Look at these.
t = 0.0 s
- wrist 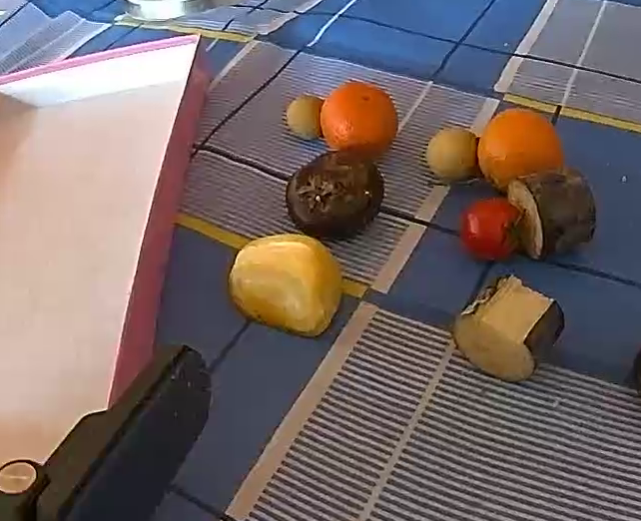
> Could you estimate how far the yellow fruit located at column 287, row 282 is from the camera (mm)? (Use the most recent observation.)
236
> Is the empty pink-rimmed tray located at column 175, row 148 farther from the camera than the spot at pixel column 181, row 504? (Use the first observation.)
yes
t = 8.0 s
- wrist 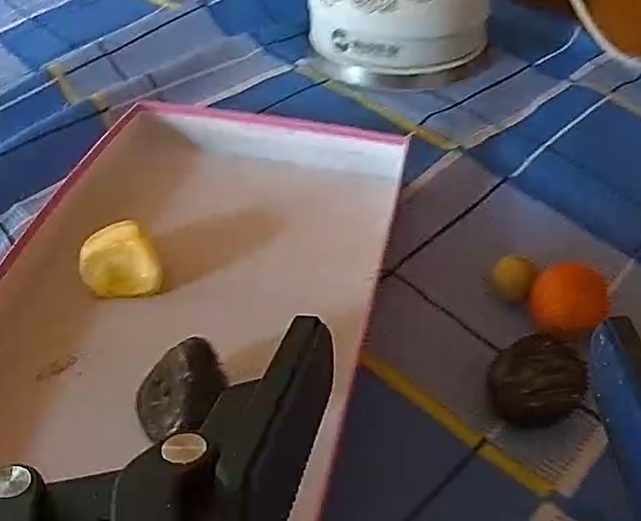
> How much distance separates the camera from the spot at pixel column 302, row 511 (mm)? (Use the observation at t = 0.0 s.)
197
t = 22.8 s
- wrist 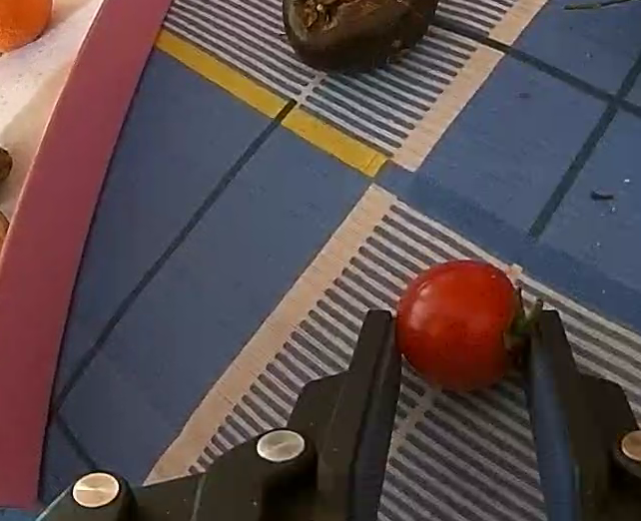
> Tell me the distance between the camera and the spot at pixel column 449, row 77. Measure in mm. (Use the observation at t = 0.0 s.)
352
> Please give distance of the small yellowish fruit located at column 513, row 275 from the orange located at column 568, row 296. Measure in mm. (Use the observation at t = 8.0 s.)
35
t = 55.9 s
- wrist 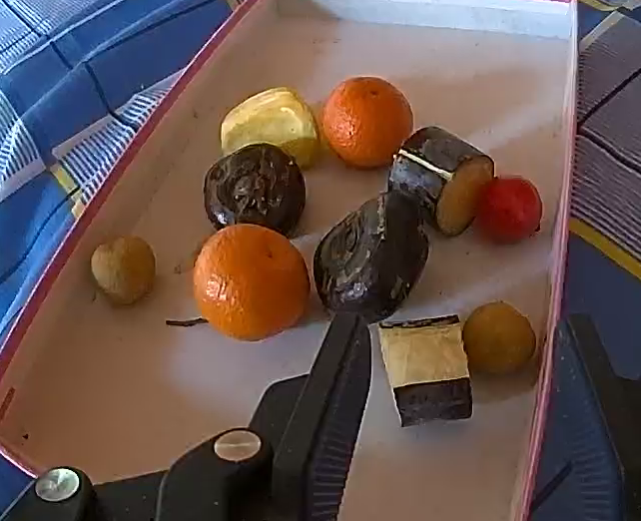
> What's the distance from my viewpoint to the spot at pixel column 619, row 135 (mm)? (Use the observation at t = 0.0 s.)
297
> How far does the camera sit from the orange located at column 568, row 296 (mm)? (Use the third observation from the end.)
271
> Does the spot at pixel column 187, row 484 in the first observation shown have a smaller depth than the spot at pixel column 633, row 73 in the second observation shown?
yes
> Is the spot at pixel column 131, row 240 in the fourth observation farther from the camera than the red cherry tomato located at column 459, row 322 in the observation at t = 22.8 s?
yes
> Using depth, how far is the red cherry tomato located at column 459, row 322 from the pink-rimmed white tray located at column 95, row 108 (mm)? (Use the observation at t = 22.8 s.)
129
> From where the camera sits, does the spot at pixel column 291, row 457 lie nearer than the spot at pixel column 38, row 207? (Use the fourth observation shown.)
yes
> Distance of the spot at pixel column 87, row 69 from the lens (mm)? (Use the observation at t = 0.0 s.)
384
